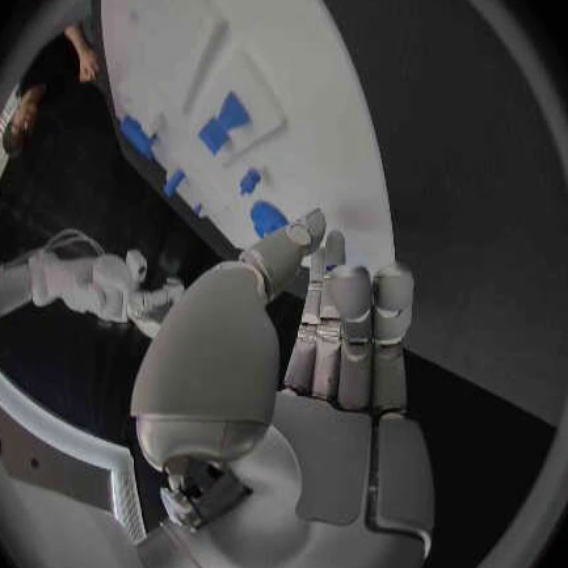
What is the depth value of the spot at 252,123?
Roughly 112 mm.
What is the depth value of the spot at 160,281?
Roughly 997 mm.
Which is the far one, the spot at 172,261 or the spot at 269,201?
The spot at 172,261.
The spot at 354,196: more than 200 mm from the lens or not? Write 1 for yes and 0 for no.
0
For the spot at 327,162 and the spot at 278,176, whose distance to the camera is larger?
The spot at 278,176.
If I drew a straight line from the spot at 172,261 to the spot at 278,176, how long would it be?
Roughly 1150 mm.
